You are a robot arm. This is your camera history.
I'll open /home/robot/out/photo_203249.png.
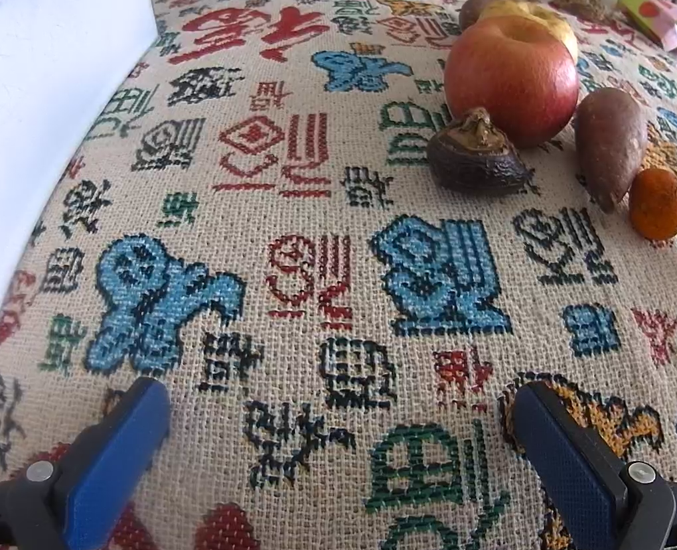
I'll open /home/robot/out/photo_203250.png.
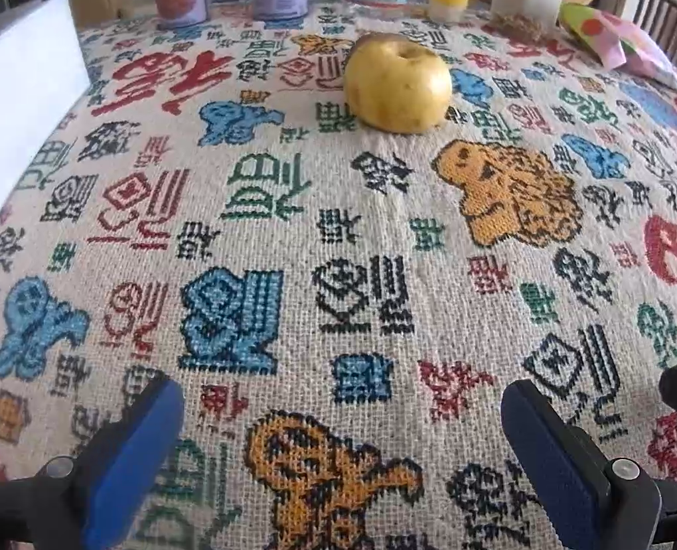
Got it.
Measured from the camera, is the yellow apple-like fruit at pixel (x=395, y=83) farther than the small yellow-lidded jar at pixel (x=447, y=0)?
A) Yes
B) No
B) No
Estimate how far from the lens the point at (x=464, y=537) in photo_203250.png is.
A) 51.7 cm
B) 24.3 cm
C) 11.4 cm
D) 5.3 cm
C) 11.4 cm
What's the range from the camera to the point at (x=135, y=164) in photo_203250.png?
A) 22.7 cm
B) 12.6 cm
A) 22.7 cm
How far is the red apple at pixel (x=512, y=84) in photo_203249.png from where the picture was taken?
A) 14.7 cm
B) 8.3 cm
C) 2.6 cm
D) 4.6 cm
A) 14.7 cm
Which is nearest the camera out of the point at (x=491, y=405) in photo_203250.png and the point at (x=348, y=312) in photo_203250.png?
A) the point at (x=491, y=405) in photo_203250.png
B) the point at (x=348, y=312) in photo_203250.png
A) the point at (x=491, y=405) in photo_203250.png
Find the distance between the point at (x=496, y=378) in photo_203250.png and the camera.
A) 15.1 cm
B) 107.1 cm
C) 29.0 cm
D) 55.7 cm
A) 15.1 cm
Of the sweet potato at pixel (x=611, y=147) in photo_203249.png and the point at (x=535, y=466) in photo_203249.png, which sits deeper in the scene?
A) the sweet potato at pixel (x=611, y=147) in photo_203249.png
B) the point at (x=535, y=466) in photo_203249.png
A) the sweet potato at pixel (x=611, y=147) in photo_203249.png
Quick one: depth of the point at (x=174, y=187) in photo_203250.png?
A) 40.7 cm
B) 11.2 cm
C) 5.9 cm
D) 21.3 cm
D) 21.3 cm
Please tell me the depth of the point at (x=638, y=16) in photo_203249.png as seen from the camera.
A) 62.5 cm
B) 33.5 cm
B) 33.5 cm
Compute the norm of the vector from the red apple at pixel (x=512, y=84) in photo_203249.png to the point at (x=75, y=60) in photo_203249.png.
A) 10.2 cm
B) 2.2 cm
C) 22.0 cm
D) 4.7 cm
C) 22.0 cm
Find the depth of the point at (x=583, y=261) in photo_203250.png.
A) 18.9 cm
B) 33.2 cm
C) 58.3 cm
A) 18.9 cm
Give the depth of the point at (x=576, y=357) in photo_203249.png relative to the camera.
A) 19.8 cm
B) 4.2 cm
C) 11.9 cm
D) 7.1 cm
C) 11.9 cm
